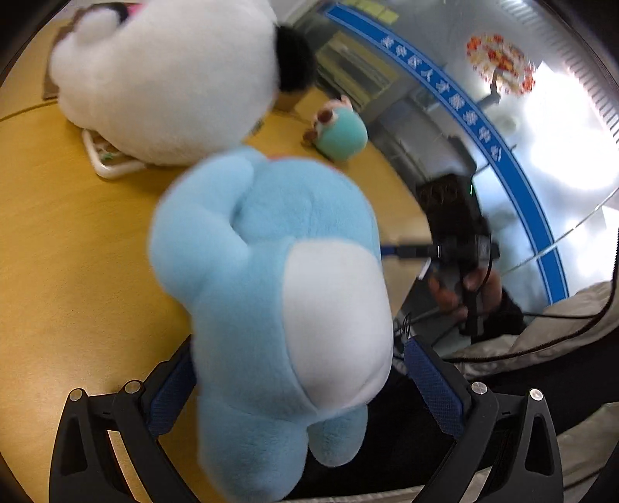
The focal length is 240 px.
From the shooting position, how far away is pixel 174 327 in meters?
0.128

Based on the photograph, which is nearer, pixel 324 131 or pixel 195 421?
pixel 195 421

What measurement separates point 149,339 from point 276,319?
10.1 cm

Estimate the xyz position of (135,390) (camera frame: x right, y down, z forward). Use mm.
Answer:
(-61, 45, 60)

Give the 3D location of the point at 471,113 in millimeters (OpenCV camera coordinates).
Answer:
(589, -536, 562)

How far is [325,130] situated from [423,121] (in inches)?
25.43

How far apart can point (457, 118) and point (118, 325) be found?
996 mm

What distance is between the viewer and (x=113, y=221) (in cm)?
12.5

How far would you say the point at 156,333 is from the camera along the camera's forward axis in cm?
11.8

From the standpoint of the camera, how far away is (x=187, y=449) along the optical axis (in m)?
0.093

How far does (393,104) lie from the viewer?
73.6cm

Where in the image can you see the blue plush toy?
[271, 294]

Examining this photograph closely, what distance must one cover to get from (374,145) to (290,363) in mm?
977

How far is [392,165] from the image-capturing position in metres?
0.845

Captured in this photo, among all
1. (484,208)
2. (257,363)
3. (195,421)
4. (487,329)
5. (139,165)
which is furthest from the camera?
(484,208)

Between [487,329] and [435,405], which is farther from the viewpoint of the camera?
[487,329]

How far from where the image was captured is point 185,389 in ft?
0.267

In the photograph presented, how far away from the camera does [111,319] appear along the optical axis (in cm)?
10.1
